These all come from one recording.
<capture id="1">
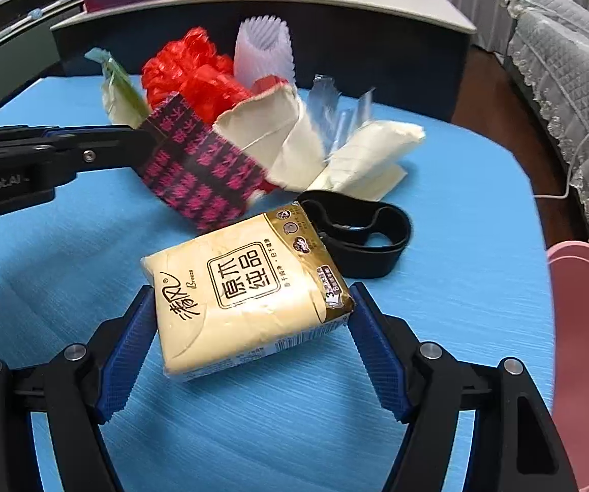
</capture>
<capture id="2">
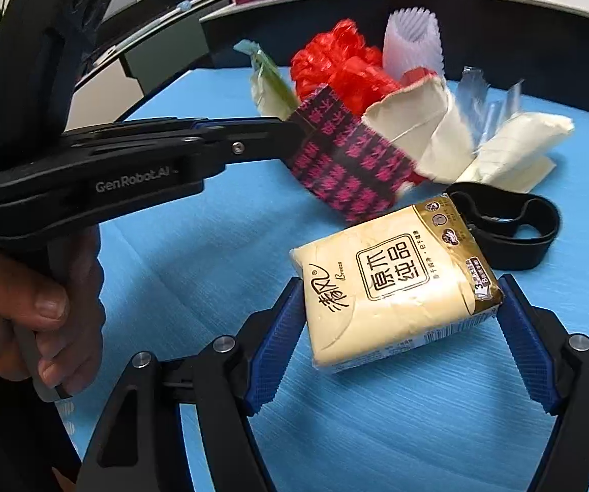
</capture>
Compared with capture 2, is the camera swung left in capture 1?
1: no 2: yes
1
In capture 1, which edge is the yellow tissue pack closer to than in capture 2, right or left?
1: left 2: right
1
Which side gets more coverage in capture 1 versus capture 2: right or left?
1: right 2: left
1
